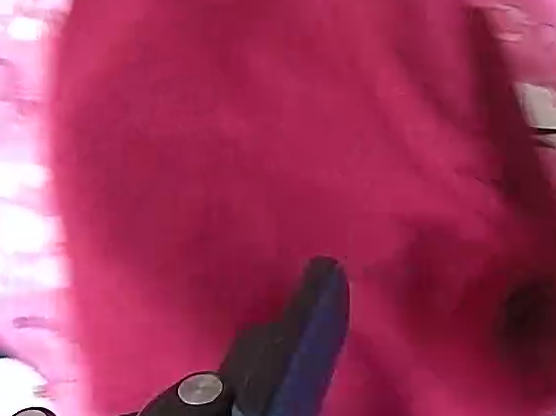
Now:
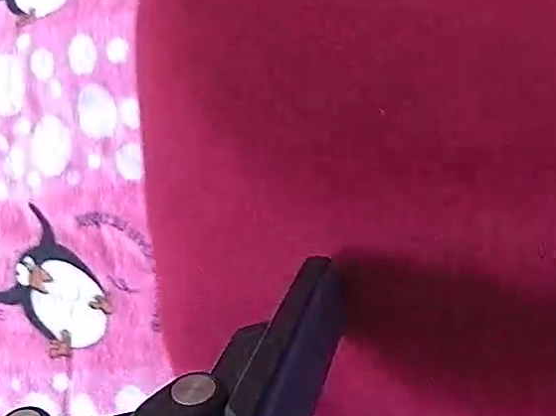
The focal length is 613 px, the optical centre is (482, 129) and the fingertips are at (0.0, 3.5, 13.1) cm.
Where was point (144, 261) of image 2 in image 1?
[71, 356]
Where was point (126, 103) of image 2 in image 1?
[41, 221]
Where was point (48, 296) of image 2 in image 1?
out of view
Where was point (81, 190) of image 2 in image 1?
[10, 296]
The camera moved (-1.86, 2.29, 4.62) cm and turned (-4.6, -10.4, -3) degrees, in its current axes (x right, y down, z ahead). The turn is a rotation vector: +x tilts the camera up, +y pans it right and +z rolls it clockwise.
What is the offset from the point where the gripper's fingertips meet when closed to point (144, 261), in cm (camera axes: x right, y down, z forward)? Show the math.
In image 1: (71, 356)
Lens distortion: too large to triangulate
Estimated depth ≈ 19.1 cm
Right of the camera ≈ -12.0 cm
Down from the camera ≈ 4.7 cm
Offset = (right, down, depth) − fingertips = (-12.0, 4.7, 19.1) − (0.0, 3.5, 13.1) = (-12.0, 1.2, 6.0) cm
Is that point where the fingertips would close? no
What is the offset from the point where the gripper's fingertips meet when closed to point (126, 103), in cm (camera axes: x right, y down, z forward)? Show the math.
In image 1: (41, 221)
Lens distortion: too large to triangulate
Estimated depth ≈ 20.7 cm
Right of the camera ≈ -13.6 cm
Down from the camera ≈ -1.0 cm
Offset = (right, down, depth) − fingertips = (-13.6, -1.0, 20.7) − (0.0, 3.5, 13.1) = (-13.6, -4.5, 7.6) cm
Is that point where the fingertips would close? no
